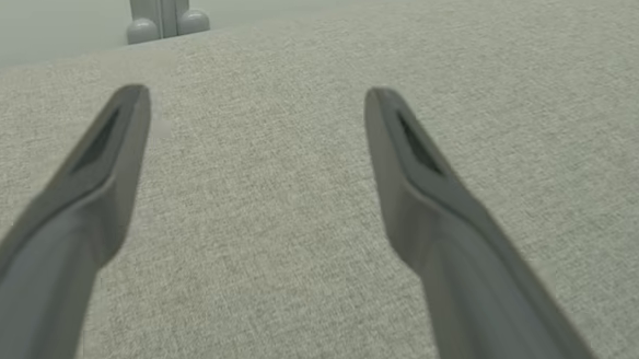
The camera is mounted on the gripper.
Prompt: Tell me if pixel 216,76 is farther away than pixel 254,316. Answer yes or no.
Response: Yes

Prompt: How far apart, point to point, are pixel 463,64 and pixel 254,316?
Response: Around 8.7 inches

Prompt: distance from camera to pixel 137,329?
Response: Around 7.8 inches

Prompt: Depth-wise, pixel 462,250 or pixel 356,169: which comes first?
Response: Pixel 462,250

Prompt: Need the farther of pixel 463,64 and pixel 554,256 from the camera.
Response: Pixel 463,64

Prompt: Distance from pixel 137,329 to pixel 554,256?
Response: Around 6.6 inches

